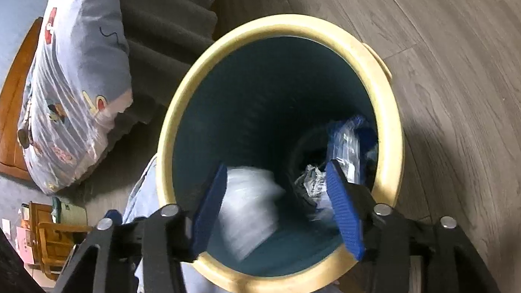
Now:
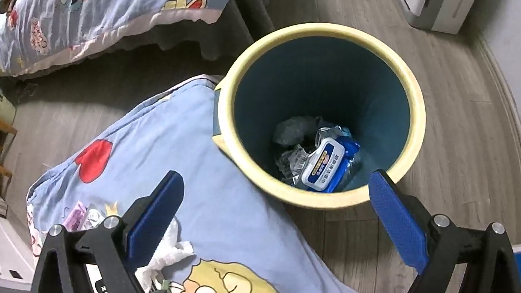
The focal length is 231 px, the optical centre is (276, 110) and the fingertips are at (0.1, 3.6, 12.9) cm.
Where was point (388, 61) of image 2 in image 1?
[313, 36]
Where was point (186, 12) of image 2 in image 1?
[101, 115]
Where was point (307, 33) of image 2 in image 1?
[213, 62]
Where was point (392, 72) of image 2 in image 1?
[322, 46]
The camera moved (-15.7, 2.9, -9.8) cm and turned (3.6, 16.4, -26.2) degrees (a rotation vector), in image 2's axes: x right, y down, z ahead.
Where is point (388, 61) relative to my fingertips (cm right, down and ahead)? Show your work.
Same point in image 1: (313, 36)
Lens distortion: too large to triangulate
Depth by eye ≈ 29.5 cm
Right of the camera ≈ 15.9 cm
Down from the camera ≈ -7.0 cm
Offset = (right, down, depth) − fingertips = (15.9, -7.0, 29.5) − (0.1, 3.6, 12.9) = (15.8, -10.6, 16.6) cm
Between the fingers? no
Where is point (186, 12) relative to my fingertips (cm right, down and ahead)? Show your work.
Same point in image 1: (101, 115)
Lens distortion: too large to triangulate
Depth by eye ≈ 27.6 cm
Right of the camera ≈ -12.2 cm
Down from the camera ≈ -13.3 cm
Offset = (right, down, depth) − fingertips = (-12.2, -13.3, 27.6) − (0.1, 3.6, 12.9) = (-12.3, -16.9, 14.7) cm
Between the fingers? no
